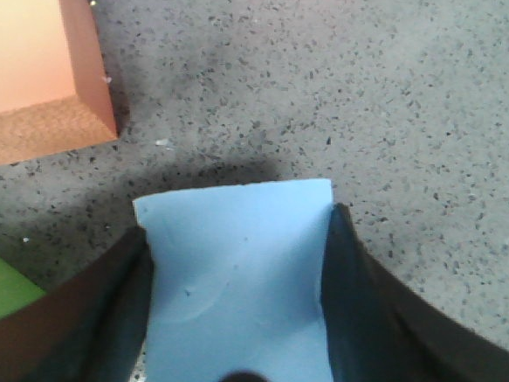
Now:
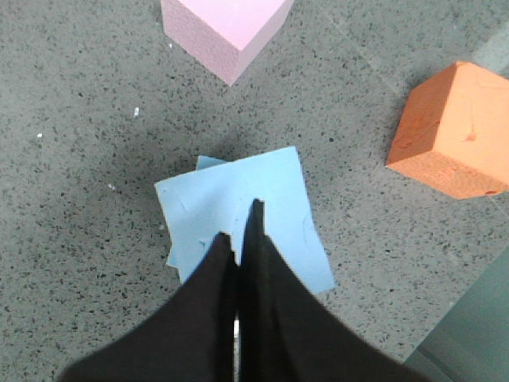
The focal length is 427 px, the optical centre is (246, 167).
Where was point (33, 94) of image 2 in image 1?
[374, 179]
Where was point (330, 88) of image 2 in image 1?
out of view
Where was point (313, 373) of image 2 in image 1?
on the gripper
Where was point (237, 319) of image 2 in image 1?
on the gripper
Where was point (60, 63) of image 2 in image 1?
[419, 143]
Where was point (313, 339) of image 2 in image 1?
on the gripper
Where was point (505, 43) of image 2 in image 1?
out of view
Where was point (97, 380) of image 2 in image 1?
on the gripper
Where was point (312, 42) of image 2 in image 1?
out of view
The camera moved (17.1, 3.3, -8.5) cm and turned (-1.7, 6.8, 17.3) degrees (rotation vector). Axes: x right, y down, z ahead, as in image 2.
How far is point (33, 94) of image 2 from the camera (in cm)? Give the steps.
Match in image 1: (374, 179)
Lens distortion: small
Without the rotation = (374, 179) rotated by (1.7, -6.8, -17.3) degrees = (317, 136)
Shift in x = 317 - 33 = 284 px
Pixels from centre = 317 - 246 = 71 px
Depth = (focal length * move right - pixels from centre * move ahead) / shift = (427 * 17.1 - 71 * (-8.5)) / 284 = (7301.7 - (-603.5)) / 284 = 7905.2 / 284 = 27.8 cm
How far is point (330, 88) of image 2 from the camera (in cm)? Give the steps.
Match in image 1: out of view, so can't triangulate
Depth ≈ 31.1 cm
